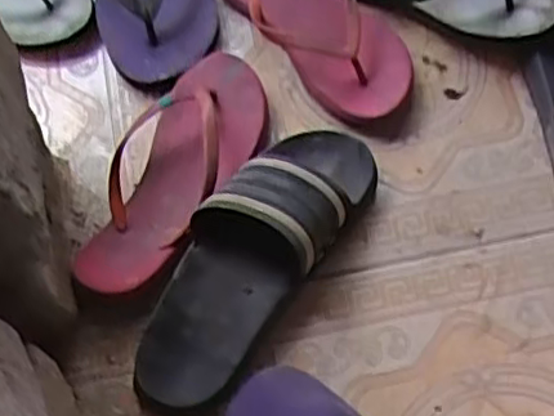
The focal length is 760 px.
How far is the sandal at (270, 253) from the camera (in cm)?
58.8
